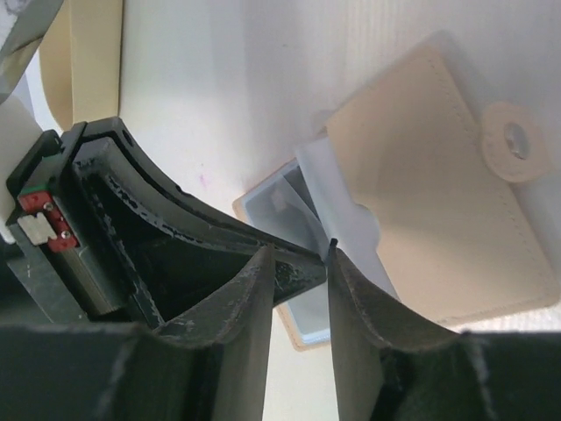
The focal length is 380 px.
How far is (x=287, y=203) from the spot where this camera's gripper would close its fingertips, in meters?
0.064

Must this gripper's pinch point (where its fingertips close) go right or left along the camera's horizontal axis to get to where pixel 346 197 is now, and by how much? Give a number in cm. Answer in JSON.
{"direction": "right", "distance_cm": 2.4}

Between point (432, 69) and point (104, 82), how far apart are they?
307mm

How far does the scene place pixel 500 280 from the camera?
5.53 inches

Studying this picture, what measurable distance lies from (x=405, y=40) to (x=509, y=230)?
8.5 cm

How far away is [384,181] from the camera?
0.171m

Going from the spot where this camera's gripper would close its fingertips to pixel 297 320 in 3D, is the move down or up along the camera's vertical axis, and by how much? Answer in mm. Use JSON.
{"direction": "down", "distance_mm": 53}

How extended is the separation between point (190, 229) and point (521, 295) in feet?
0.418

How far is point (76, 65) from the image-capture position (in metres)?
0.325

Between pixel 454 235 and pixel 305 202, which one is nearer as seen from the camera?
pixel 454 235

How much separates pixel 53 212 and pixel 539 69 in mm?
156

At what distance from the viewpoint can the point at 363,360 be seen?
0.206ft

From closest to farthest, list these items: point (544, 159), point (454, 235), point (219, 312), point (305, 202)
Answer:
point (219, 312) < point (544, 159) < point (454, 235) < point (305, 202)

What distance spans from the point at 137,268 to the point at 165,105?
0.682ft

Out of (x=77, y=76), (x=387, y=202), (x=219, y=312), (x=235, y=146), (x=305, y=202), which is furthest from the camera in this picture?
(x=77, y=76)

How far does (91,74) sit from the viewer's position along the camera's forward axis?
338 millimetres

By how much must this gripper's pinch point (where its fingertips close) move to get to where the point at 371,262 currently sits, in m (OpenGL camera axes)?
(0.035, -0.008, -0.026)

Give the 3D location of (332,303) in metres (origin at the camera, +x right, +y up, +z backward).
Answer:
(0.017, -0.030, -0.120)

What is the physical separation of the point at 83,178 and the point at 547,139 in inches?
5.88

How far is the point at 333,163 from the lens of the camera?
0.185 meters

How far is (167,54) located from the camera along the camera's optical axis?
0.294 m

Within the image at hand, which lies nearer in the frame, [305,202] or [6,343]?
[6,343]

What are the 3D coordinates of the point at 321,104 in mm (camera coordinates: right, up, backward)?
(21, 53, -190)

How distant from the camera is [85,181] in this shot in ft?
0.389

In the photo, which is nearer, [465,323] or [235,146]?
[465,323]

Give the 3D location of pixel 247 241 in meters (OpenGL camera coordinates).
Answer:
(-0.014, -0.014, -0.168)

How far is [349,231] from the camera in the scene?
0.180m
